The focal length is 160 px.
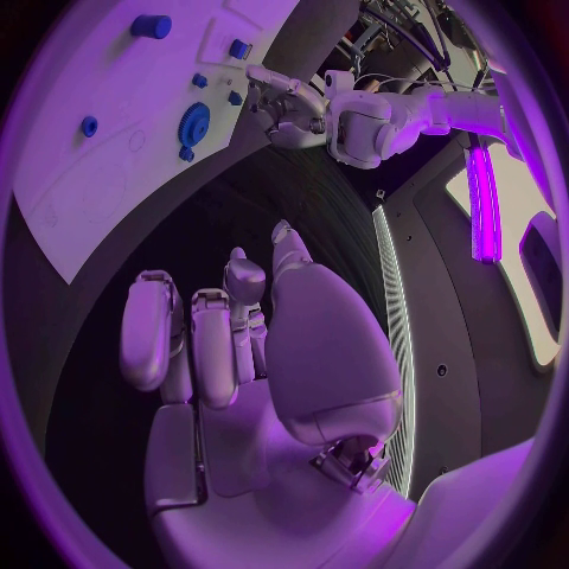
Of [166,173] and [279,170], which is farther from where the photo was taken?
[279,170]

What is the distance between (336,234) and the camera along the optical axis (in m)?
1.235

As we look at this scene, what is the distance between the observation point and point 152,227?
0.818 ft

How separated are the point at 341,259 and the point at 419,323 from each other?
86.8 centimetres

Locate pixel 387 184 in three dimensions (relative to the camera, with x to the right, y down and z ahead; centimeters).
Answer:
(201.1, -150.0, 238.7)

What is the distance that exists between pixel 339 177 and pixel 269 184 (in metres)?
1.892

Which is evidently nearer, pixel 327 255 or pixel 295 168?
pixel 327 255

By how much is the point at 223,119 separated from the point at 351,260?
1.225 meters

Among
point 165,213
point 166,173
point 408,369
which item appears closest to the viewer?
point 166,173

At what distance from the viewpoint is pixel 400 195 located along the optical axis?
221.1cm

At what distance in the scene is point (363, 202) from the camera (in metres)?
2.608

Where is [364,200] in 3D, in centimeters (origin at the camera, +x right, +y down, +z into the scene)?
(163.0, -128.3, 267.6)

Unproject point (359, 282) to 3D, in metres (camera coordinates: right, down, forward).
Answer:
(0.640, -0.009, 1.189)

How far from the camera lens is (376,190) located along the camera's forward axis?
2506 mm

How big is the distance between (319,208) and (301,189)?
193 millimetres

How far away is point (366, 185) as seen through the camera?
8.307 ft

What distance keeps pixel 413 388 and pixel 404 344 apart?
33.0cm

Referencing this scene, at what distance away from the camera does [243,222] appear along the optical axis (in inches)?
24.74

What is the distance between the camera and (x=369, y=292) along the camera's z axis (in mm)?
1253

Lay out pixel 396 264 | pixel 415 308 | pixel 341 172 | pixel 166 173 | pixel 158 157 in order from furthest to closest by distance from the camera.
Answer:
1. pixel 341 172
2. pixel 396 264
3. pixel 415 308
4. pixel 166 173
5. pixel 158 157

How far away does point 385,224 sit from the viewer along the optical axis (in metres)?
2.173

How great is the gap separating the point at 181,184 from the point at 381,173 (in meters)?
3.283

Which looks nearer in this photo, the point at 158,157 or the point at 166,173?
the point at 158,157
